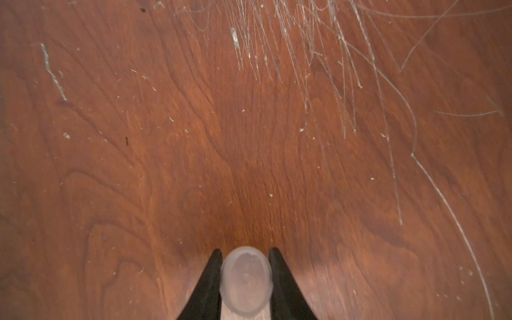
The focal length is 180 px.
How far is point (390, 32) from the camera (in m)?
0.131
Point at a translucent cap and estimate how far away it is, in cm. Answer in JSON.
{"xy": [246, 279], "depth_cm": 7.9}
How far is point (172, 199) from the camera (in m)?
0.125
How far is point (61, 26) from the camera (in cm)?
14.6
